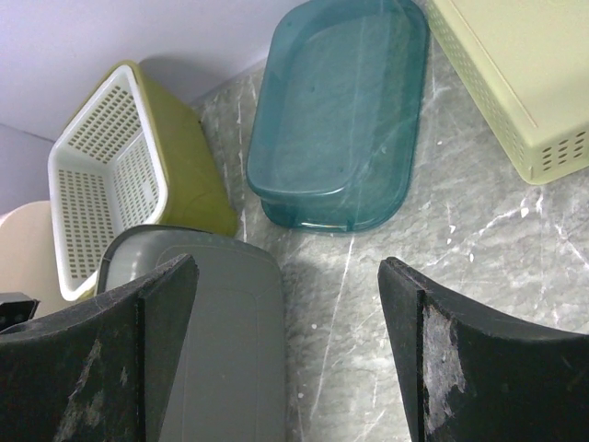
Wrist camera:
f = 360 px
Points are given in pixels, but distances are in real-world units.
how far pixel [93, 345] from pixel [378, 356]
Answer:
430 mm
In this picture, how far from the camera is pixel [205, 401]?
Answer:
353 mm
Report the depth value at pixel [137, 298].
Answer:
94 mm
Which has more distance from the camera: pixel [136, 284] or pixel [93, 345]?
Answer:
pixel [136, 284]
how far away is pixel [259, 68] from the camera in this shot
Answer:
692 mm
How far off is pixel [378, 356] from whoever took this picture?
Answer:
451 mm
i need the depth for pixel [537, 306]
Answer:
375 mm
